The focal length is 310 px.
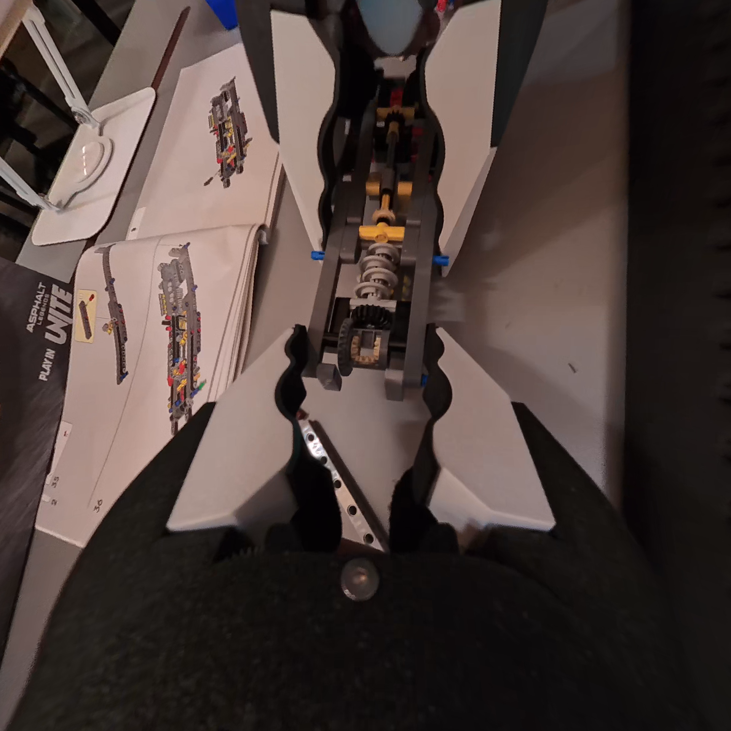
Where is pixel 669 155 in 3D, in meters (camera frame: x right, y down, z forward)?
(0.147, -0.101, 0.148)

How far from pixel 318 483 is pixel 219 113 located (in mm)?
391

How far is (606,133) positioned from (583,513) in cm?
22.2

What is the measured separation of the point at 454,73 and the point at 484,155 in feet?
0.097

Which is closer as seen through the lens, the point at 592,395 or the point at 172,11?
the point at 592,395

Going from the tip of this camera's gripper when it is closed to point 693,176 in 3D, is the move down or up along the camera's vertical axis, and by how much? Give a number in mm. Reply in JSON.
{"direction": "up", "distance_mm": 71}

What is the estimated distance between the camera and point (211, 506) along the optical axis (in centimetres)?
6.4

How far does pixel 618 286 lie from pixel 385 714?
0.193 metres

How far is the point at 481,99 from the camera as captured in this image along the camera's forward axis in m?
0.114

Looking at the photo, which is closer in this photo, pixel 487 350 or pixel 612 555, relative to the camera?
pixel 612 555

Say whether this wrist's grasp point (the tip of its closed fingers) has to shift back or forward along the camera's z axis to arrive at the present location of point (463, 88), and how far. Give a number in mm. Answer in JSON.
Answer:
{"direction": "back", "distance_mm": 40}

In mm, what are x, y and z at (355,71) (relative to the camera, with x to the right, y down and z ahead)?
(-4, -130, 136)

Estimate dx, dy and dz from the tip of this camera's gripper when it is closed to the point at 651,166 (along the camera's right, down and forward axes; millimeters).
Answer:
(143, -85, 0)

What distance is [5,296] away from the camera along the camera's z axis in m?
0.266

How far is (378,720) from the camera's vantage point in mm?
37

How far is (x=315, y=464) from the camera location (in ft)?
0.602

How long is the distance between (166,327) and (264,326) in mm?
97

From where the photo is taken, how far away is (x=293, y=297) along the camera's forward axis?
0.230 m

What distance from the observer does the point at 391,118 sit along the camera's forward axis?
0.178m

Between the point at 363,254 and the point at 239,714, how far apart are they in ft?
0.676

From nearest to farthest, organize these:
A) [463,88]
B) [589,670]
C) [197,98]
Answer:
[589,670]
[463,88]
[197,98]

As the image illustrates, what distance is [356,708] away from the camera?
0.038 m

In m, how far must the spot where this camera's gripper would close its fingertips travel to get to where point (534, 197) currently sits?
0.137

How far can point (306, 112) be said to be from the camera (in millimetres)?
127

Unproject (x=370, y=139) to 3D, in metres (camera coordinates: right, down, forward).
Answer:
(0.003, -0.131, 0.178)

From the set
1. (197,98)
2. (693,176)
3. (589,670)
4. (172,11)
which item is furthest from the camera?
(172,11)

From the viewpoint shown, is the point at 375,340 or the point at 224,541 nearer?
the point at 224,541
